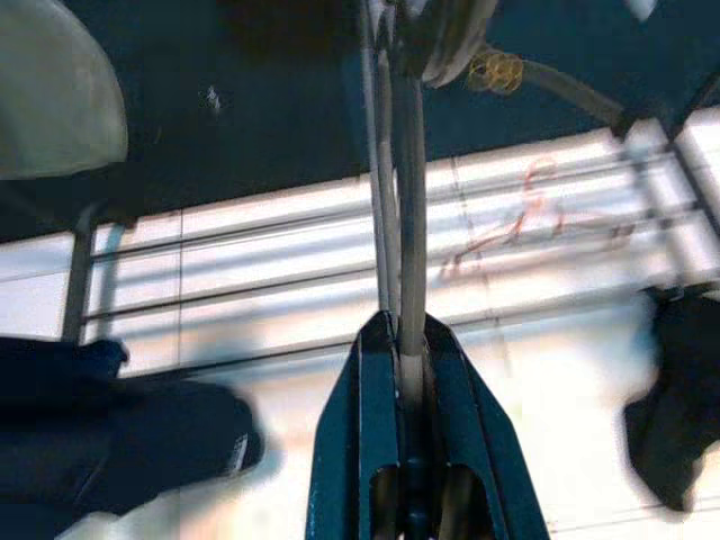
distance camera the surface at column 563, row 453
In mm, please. 691 millimeters
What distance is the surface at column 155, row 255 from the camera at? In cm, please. 87.5 centimeters
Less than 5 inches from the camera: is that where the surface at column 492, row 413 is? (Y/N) Y
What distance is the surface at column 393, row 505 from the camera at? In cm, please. 6.8 centimeters
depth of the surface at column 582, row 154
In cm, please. 87.0 centimeters
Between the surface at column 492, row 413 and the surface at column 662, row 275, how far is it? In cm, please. 85.9 centimeters
